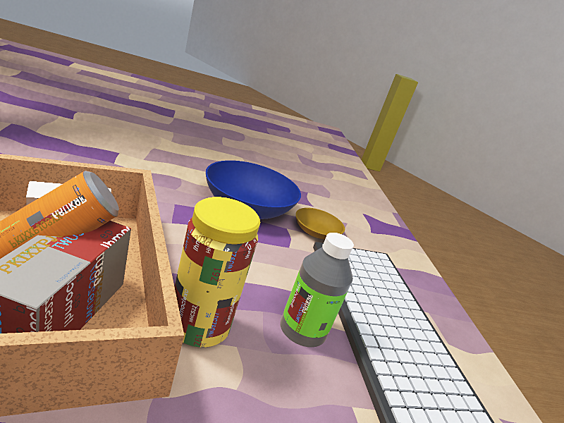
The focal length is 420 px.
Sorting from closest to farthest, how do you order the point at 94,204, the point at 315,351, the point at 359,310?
1. the point at 94,204
2. the point at 315,351
3. the point at 359,310

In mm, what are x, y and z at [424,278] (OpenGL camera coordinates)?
(233, -109, -685)

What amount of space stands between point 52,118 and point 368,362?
731mm

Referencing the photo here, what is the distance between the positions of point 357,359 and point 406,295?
0.521 ft

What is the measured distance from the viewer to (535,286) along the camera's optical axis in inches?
92.91

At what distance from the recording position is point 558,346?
1.886 m

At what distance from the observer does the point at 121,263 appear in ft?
1.450

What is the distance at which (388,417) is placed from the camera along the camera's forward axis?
0.400 meters

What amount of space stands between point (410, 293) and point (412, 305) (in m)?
0.033

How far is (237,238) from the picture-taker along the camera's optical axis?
14.44 inches

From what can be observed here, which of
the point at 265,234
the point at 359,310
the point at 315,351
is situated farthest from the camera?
the point at 265,234

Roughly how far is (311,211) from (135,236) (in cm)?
31.3

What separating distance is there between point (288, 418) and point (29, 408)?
0.213 m

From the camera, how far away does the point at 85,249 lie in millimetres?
385

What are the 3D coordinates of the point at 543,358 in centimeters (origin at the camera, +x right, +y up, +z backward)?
(111.1, -62.3, -177.3)

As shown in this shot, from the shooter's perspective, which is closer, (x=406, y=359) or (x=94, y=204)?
(x=94, y=204)

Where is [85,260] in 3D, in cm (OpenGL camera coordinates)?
(-17.4, -4.4, -37.2)

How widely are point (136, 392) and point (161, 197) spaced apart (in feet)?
1.204

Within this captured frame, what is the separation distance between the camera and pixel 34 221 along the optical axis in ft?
1.253

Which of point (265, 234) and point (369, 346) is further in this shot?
point (265, 234)

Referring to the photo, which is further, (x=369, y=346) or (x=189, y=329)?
(x=369, y=346)

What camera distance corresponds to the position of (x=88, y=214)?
39.2 cm

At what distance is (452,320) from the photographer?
60.1 centimetres
